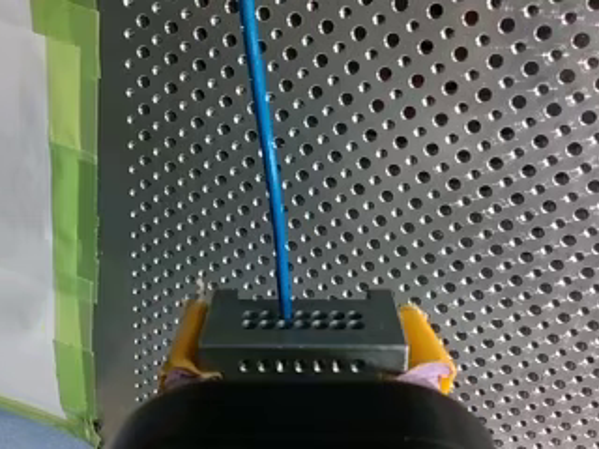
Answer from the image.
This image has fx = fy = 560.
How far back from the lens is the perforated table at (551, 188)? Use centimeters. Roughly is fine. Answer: Roughly 36 cm.
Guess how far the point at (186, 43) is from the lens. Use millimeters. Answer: Approximately 374 mm.
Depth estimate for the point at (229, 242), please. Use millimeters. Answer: 443 mm from the camera.
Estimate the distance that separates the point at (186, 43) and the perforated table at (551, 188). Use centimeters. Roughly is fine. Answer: About 25 cm, straight-line.
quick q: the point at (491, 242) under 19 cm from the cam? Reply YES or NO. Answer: NO.
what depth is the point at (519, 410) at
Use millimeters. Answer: Estimated at 456 mm.
